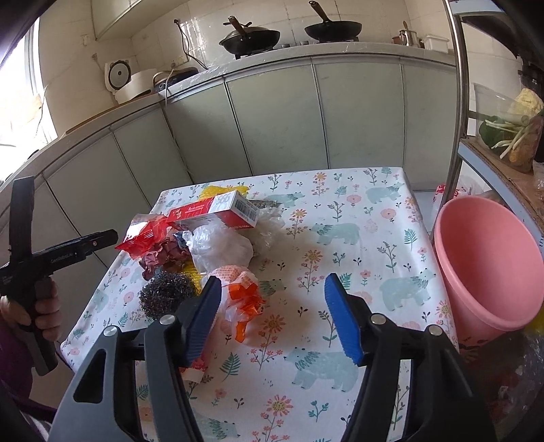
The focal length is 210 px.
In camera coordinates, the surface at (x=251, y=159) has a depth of 102.3 cm.
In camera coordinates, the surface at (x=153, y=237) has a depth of 25.0 cm.
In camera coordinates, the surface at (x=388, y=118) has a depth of 74.9 cm.
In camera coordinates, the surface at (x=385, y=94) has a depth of 67.9 cm.
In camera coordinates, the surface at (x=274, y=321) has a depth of 19.1 cm.
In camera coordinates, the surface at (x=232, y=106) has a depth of 84.7 cm.
